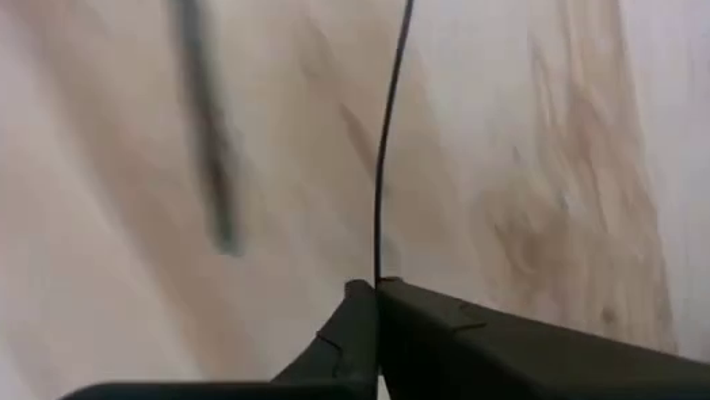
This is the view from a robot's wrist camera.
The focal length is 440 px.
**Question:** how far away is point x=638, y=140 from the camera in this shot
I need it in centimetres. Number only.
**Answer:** 11.0

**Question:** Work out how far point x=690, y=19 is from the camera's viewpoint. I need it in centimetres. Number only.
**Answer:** 10.3

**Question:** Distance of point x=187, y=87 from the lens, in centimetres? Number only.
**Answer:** 10.6

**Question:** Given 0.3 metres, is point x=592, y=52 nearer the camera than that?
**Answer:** Yes.

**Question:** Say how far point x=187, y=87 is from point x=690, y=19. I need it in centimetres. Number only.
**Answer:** 11.7

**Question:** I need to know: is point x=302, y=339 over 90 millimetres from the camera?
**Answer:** Yes.

